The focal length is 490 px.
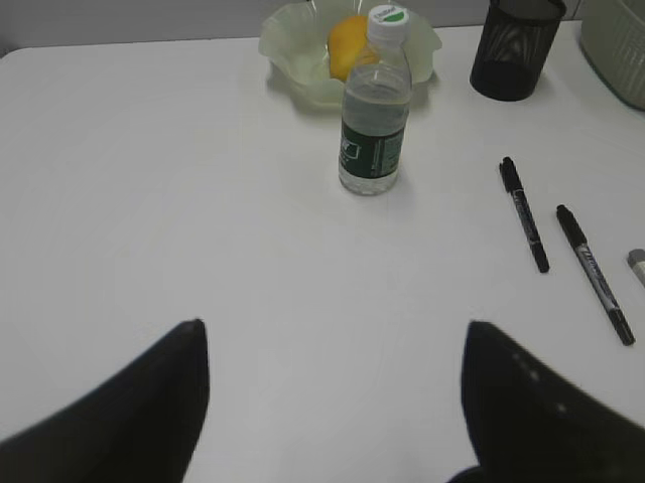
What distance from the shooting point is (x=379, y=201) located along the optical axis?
1.595ft

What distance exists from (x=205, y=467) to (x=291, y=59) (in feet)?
1.55

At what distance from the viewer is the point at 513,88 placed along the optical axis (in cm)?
59.0

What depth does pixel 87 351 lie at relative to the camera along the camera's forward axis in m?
0.38

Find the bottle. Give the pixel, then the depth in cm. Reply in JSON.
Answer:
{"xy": [374, 112], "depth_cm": 41.5}

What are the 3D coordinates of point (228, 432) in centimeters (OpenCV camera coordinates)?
(-6.4, 14.2, 34.0)

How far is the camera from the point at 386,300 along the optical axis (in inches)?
16.23

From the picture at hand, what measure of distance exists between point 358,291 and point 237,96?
304 mm

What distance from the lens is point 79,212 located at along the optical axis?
0.47 m

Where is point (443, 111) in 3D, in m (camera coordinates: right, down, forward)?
(0.143, -0.132, 0.584)

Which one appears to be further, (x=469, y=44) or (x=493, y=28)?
(x=469, y=44)

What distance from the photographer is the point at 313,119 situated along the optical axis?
1.864 ft

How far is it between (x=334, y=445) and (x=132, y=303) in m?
0.20

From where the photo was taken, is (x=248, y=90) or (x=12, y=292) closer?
(x=12, y=292)

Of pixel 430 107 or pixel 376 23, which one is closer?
pixel 376 23

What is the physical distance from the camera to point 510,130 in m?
0.56

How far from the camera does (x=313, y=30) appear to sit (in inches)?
25.41

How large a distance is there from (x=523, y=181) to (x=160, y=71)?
1.471 feet
